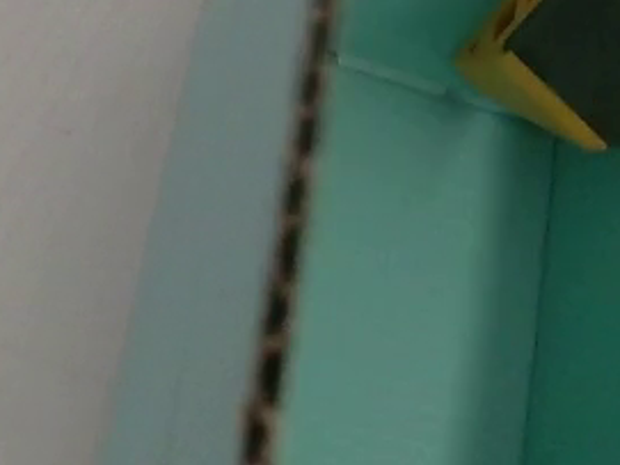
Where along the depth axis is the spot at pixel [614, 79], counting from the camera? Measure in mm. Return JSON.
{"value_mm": 178}
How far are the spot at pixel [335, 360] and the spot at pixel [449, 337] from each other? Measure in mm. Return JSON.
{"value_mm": 28}
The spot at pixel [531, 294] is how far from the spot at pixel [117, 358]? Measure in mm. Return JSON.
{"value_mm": 100}
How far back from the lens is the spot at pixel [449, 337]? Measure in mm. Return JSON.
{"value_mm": 221}
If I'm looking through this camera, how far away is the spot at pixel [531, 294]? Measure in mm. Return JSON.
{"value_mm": 228}
